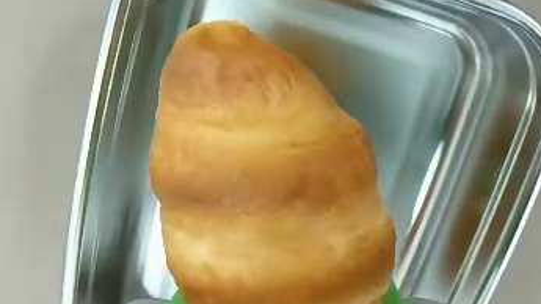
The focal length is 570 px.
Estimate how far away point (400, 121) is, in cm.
20.0
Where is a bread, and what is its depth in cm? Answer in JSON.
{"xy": [276, 224], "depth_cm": 9.5}
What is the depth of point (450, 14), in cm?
18.5
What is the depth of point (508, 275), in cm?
22.0
